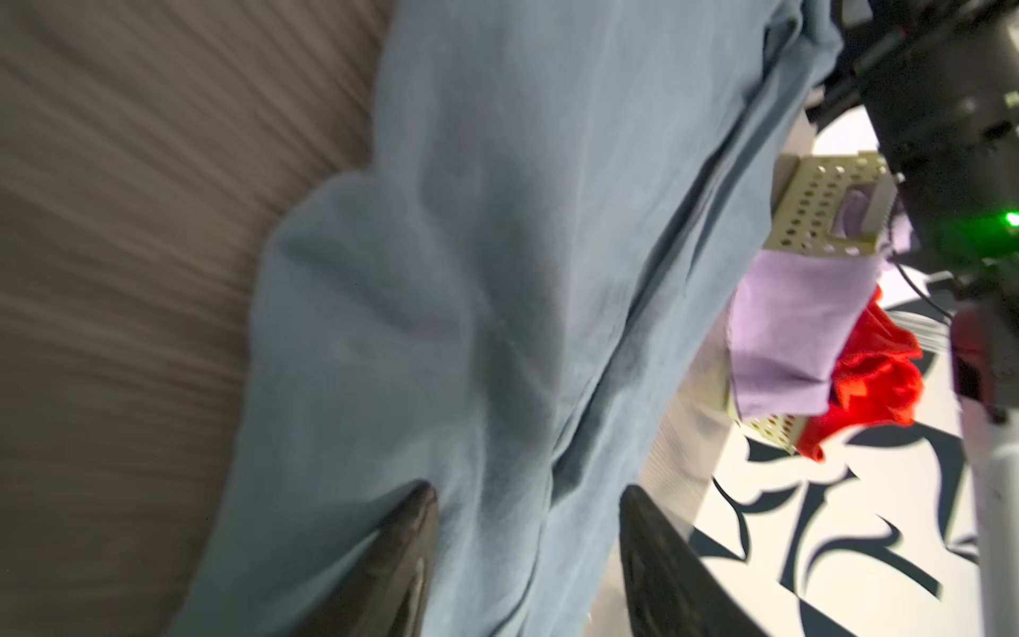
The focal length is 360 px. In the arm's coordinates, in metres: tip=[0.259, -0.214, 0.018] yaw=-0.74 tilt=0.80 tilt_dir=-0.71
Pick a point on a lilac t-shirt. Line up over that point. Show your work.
Lilac t-shirt: at (788, 341)
Where the gripper would land: (477, 474)
Error right in the image ≈ 0.338 m
Error up in the image ≈ -0.084 m, after correcting for the viewing angle (in raw pixels, the point is above the landing spot)
Image right, in the arm's axes = (cos(yaw), sin(yaw)) = (cos(-0.74), sin(-0.74)) = (0.738, -0.674)
Image up, in the arm's axes = (-sin(yaw), cos(yaw)) = (0.674, 0.738)
Move = error right × image right + error up × image up = 0.338 × (0.738, -0.674) + (-0.084) × (0.674, 0.738) = (0.193, -0.290) m
Goal = tip + move = (0.259, -0.214) + (0.193, -0.290) = (0.452, -0.504) m
Distance to move = √(0.193² + (-0.290)²) = 0.348 m
Lined up before the move (within 0.02 m)? 0.348 ≥ 0.02, so no
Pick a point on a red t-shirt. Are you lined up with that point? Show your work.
Red t-shirt: at (876, 375)
Where the gripper would land: (477, 474)
Error right in the image ≈ 0.366 m
Error up in the image ≈ -0.102 m, after correcting for the viewing angle (in raw pixels, the point is above the landing spot)
Image right, in the arm's axes = (cos(yaw), sin(yaw)) = (cos(-0.74), sin(-0.74)) = (0.738, -0.674)
Image up, in the arm's axes = (-sin(yaw), cos(yaw)) = (0.674, 0.738)
Move = error right × image right + error up × image up = 0.366 × (0.738, -0.674) + (-0.102) × (0.674, 0.738) = (0.201, -0.322) m
Goal = tip + move = (0.259, -0.214) + (0.201, -0.322) = (0.460, -0.536) m
Distance to move = √(0.201² + (-0.322)²) = 0.380 m
Lined up (within 0.02 m)? 0.380 ≥ 0.02, so no
